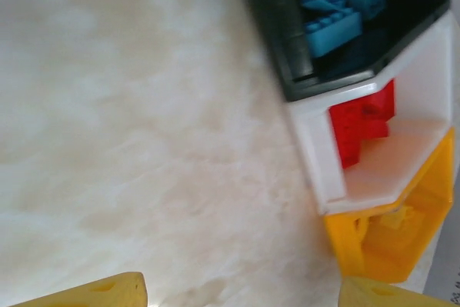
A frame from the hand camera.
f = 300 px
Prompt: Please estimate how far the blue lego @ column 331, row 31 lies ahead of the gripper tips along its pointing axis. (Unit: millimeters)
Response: 202mm.

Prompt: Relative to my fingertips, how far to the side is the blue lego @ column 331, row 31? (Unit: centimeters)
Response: Right 7.0cm.

